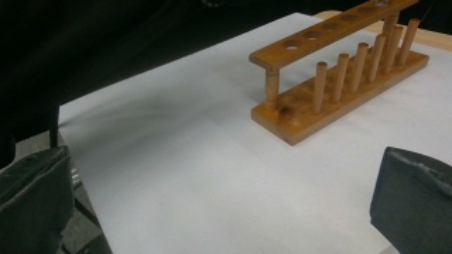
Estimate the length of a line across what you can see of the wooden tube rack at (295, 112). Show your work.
Physical span ≈ 20.5 cm
Edge pixels: (253, 108), (415, 28)
Span in pixels = sqrt((415 - 253)^2 + (108 - 28)^2) = 181 px
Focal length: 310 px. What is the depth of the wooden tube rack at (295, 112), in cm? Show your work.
Depth = focal length * physical span / span in pixels = 310 * 20.5 / 181 = 35.1 cm
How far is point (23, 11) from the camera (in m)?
0.241
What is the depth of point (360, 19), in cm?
34.3
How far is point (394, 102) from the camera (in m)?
0.353
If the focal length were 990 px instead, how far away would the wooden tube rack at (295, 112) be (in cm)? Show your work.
Depth = focal length * physical span / span in pixels = 990 * 20.5 / 181 = 112.1 cm
